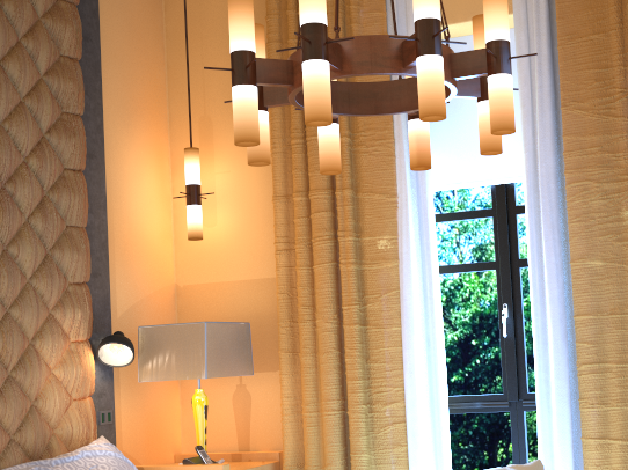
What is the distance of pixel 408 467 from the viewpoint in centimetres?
543

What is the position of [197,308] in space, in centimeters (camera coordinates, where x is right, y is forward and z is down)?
(-69, 624, 44)

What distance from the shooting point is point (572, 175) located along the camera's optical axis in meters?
5.16

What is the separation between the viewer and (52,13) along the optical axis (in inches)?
215

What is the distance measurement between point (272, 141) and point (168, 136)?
0.85m

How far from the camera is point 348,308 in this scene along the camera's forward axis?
558 centimetres

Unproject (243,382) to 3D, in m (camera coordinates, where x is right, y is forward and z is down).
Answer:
(-0.41, 6.06, 0.87)

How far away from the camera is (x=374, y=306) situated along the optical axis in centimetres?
558

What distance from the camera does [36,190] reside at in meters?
5.16

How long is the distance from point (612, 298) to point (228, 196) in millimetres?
2381

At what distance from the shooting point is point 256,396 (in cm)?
602

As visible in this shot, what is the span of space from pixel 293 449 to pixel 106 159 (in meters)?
1.91

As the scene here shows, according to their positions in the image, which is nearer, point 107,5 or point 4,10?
point 4,10

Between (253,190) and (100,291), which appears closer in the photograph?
(100,291)

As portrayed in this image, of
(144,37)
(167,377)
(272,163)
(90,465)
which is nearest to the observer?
(90,465)

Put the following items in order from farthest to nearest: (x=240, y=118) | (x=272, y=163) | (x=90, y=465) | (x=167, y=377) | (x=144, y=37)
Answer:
(x=144, y=37) → (x=272, y=163) → (x=167, y=377) → (x=90, y=465) → (x=240, y=118)

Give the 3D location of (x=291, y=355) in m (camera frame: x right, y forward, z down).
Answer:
(-0.12, 5.74, 0.68)

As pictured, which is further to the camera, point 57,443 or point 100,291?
point 100,291

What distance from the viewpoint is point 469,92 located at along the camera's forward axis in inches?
153

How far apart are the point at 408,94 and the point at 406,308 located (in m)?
1.74

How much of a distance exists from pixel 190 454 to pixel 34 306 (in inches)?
59.8

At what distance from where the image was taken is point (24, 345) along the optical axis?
498 cm

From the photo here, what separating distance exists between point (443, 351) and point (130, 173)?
2.06 m
